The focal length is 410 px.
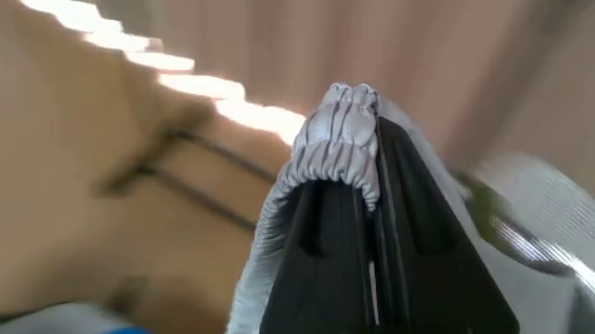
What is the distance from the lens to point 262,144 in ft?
3.723

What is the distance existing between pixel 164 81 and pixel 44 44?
0.397m

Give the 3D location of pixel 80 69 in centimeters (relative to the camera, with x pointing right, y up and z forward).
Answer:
(-63.5, 29.0, 124.0)

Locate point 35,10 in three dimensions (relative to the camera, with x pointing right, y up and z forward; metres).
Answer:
(-0.814, 0.491, 1.312)

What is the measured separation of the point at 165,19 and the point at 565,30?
93.9 cm

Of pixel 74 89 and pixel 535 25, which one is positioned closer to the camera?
pixel 535 25

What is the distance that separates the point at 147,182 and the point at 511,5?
2.964 ft

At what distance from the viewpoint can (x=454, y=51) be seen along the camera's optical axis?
81.4 centimetres

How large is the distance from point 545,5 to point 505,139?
33.9 cm

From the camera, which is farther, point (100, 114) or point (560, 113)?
point (100, 114)

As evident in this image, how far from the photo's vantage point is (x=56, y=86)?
1.196 m

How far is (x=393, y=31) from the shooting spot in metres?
0.836

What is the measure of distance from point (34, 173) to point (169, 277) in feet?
1.444

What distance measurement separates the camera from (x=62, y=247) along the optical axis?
37.43 inches

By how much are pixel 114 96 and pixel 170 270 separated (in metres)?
0.554

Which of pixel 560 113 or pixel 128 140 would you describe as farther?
pixel 128 140

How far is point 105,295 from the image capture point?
35.29 inches

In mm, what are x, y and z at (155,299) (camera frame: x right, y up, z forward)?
(-293, -277, 895)

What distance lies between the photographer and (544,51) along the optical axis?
743 mm

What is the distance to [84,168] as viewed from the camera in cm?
106.1

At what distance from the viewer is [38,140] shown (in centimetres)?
109.2
